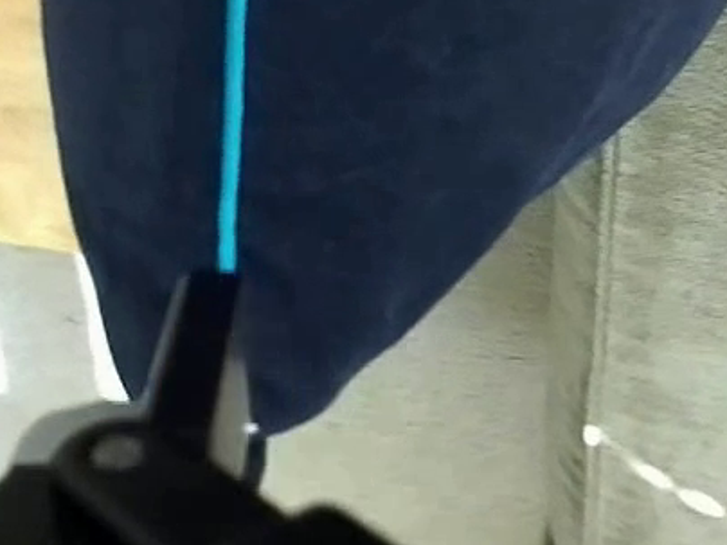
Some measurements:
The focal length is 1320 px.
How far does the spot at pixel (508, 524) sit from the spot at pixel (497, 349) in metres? 0.27
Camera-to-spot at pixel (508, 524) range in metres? 1.58
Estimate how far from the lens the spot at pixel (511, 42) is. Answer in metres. 0.28
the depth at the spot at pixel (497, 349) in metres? 1.41
